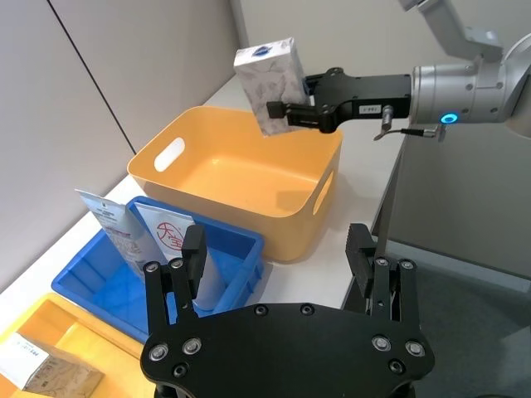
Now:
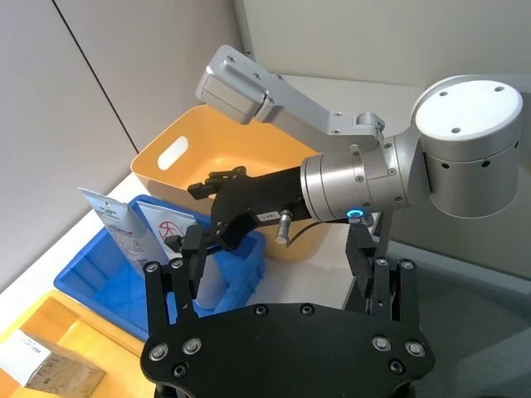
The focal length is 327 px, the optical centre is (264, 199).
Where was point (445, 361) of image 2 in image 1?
[444, 361]
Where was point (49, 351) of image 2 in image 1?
[47, 354]
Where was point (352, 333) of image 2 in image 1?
on the gripper
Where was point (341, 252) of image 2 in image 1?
[341, 252]
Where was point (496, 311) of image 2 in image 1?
[494, 310]
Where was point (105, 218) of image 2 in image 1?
[103, 220]
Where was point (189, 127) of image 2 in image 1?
[186, 128]
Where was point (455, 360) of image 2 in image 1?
[453, 359]
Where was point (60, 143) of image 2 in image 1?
[57, 144]
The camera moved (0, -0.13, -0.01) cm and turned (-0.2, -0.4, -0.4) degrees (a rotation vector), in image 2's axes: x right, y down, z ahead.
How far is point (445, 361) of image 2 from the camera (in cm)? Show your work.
In image 1: (444, 361)
Lens distortion: small
With the camera's turn undone = (444, 361) rotated by (0.2, 0.4, 0.4) degrees = (446, 361)
Shift in x = 446 - 445 = 1 px, too small to triangulate
Depth by eye ~ 93.2 cm
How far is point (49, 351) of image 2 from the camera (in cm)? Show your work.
In image 1: (47, 354)
Lens distortion: small
With the camera's turn undone = (47, 354) rotated by (0.2, 0.4, 0.4) degrees = (50, 350)
Shift in x = 50 - 49 = 1 px, too small to triangulate
Depth by eye ~ 32.3 cm
